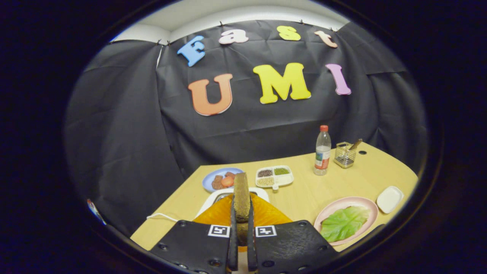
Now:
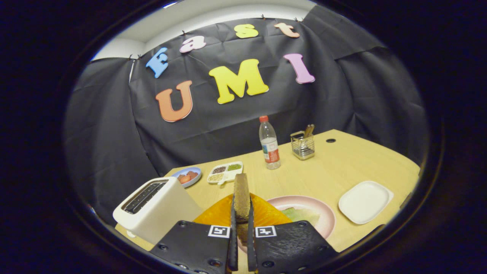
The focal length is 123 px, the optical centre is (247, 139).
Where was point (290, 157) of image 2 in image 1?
[333, 165]
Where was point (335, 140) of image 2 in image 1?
[365, 152]
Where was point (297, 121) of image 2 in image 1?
[333, 131]
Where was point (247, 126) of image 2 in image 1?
[287, 130]
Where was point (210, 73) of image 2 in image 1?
[254, 69]
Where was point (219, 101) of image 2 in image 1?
[261, 100]
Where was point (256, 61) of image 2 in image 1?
[301, 65]
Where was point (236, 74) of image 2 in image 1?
[282, 75]
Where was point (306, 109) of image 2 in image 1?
[340, 119]
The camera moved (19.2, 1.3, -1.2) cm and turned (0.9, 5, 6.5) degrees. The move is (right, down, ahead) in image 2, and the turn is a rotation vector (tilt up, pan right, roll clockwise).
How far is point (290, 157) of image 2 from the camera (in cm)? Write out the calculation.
Same point in image 1: (333, 165)
Lens distortion: too large to triangulate
Estimated depth ~ 52.6 cm
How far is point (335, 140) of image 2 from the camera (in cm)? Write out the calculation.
Same point in image 1: (365, 152)
Lens distortion: too large to triangulate
Estimated depth ~ 53.2 cm
